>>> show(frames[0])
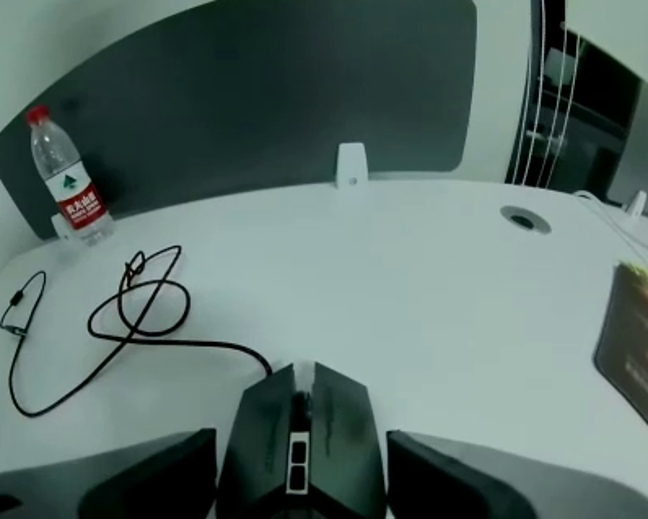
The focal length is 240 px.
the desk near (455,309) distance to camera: 6.4 inches
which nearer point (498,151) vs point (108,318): Point (108,318)
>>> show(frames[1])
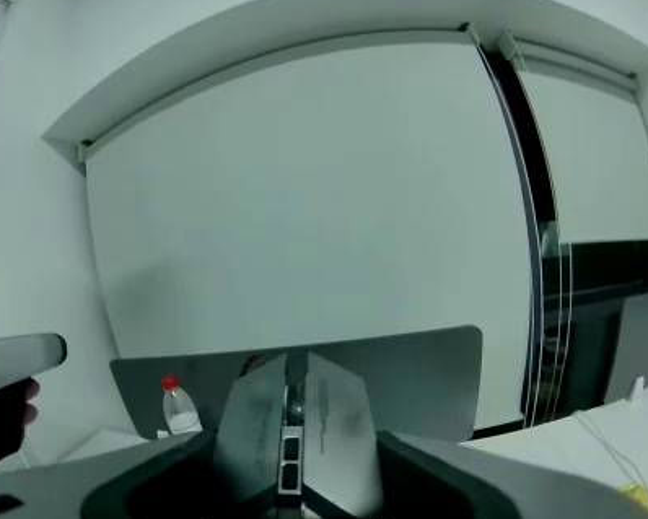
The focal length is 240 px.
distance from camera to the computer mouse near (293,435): 3.3 inches
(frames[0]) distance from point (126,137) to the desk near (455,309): 17.3 inches
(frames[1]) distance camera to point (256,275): 22.6 inches
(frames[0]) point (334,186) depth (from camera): 13.7 inches
